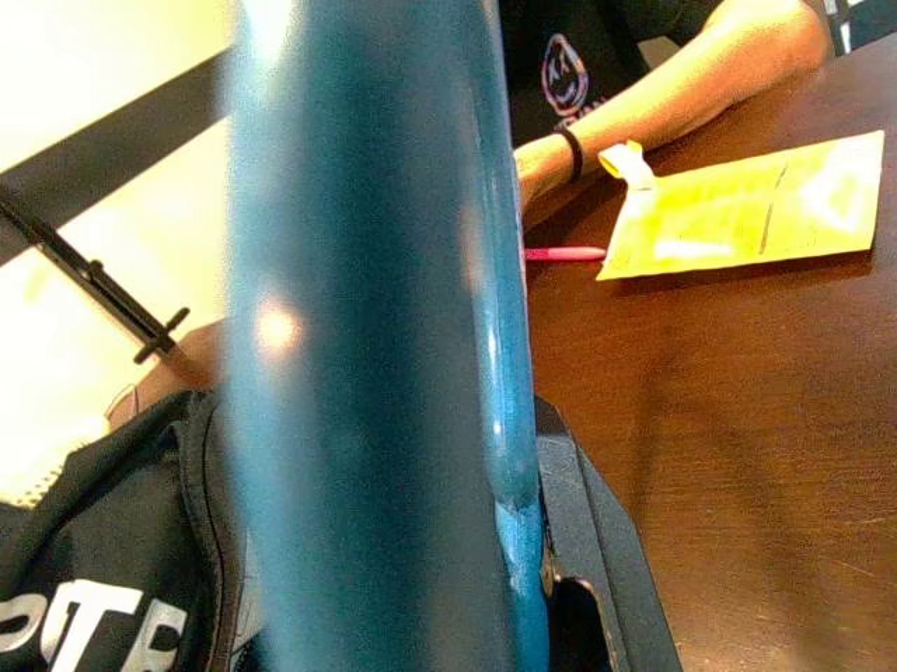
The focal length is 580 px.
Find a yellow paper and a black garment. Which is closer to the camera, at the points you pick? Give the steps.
Yellow paper: at (805, 202), depth ≈ 30.2 cm
Black garment: at (571, 49), depth ≈ 60.0 cm
Comparison: 30.2 < 60.0
Answer: yellow paper
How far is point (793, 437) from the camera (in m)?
0.21
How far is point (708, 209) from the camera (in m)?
0.34
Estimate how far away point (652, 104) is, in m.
0.45
